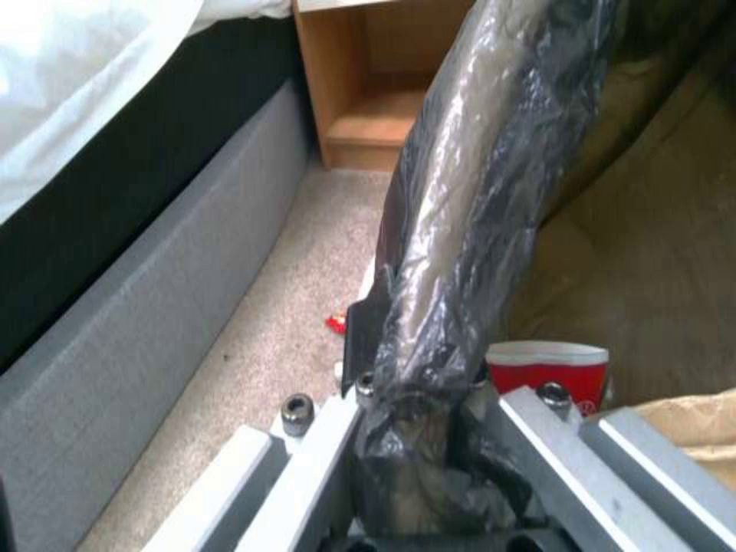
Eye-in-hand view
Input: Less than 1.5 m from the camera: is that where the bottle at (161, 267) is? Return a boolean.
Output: not in view
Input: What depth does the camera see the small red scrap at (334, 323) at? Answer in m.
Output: about 0.670 m
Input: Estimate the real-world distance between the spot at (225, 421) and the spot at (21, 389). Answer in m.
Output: about 0.255 m
